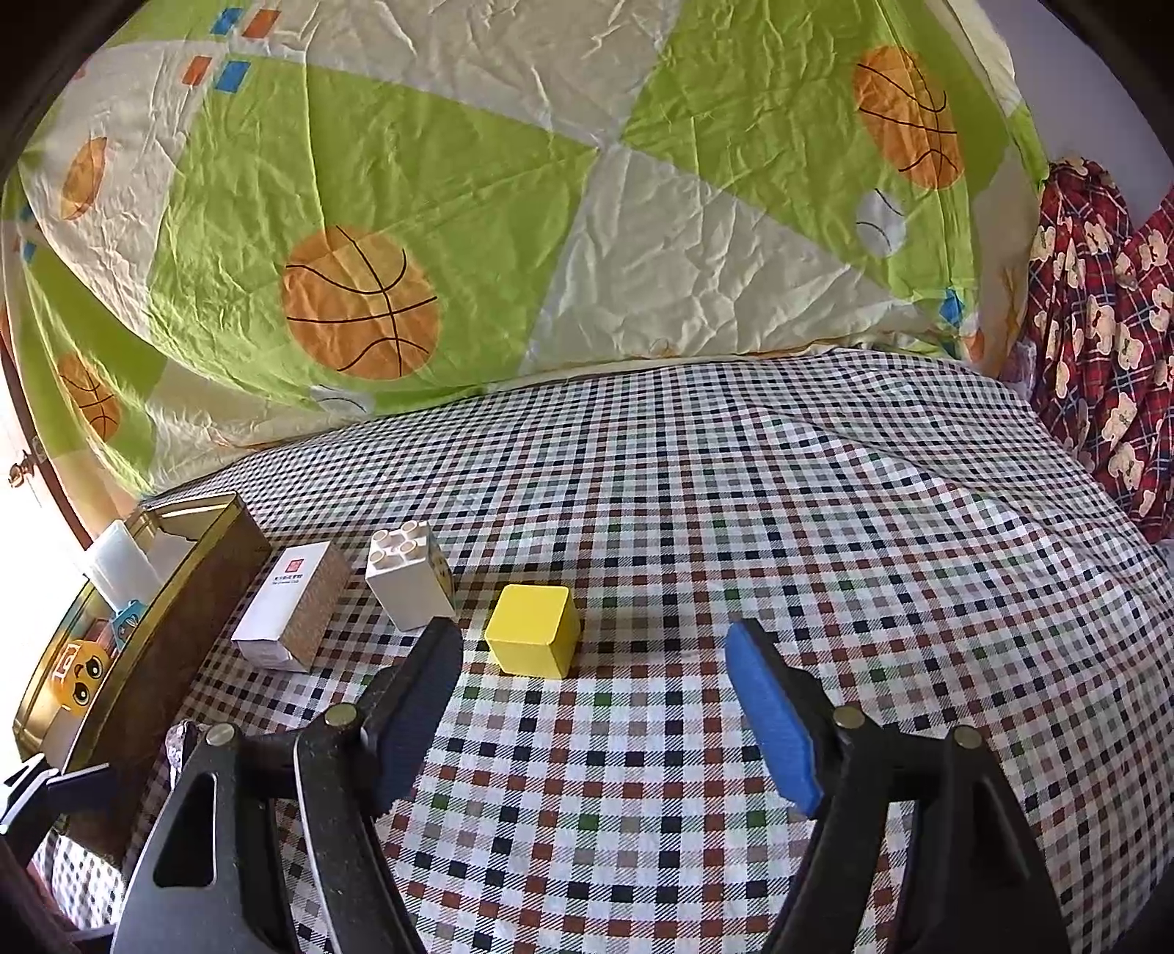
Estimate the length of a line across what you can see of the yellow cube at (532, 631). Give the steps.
True size ~ 3.7 cm
Endpoints: (528, 676), (537, 585)
Size in the image = sqrt((537 - 528)**2 + (676 - 585)**2) = 91 px
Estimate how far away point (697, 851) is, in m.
0.11
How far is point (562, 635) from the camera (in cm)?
16.5
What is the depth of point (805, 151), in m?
0.26
